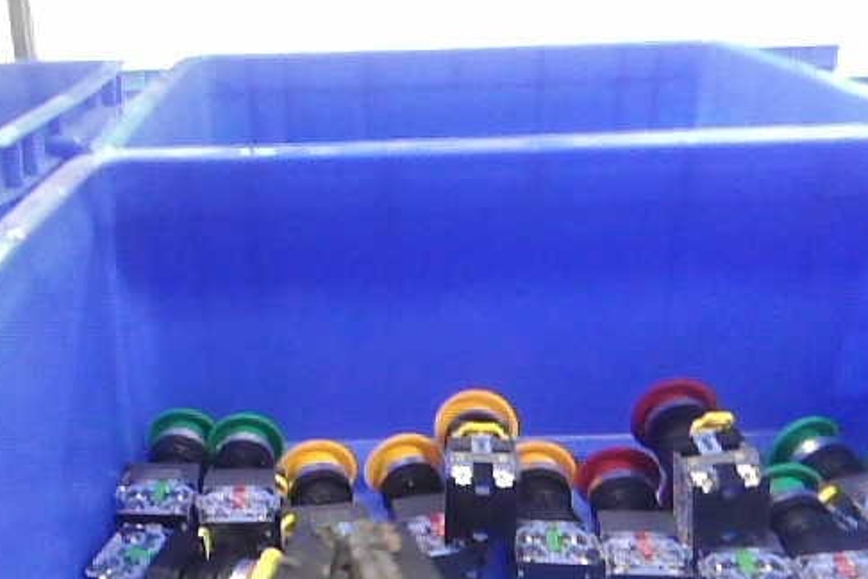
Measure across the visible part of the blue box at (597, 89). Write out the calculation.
Actual span ≈ 42.2 cm
Endpoints: (132, 103), (849, 82)
Span in the image = √((849 - 132)² + (103 - 82)²) = 717 px
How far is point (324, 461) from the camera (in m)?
0.408
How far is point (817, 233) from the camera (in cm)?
42.6
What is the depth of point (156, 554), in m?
0.353
